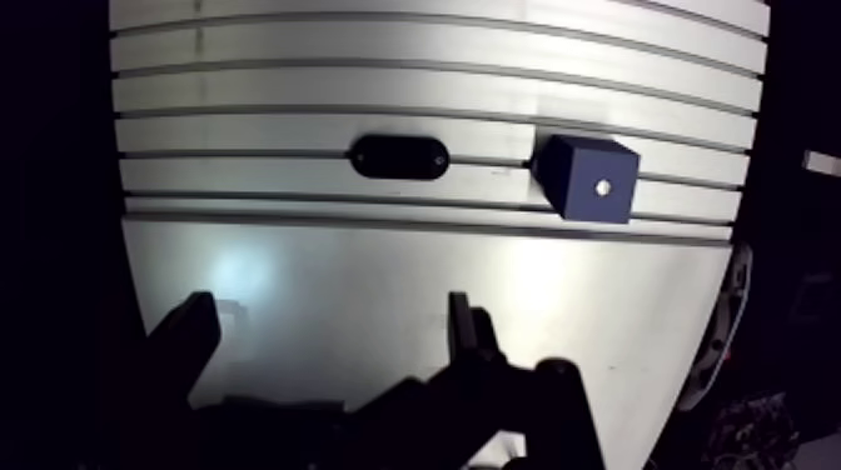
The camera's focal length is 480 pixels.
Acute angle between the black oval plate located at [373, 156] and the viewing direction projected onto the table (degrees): 83
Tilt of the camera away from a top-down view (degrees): 21
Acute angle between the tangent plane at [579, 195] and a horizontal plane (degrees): 1
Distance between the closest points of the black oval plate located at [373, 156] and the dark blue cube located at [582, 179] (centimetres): 9.4
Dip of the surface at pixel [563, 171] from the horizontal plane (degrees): 79
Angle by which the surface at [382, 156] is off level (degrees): 15
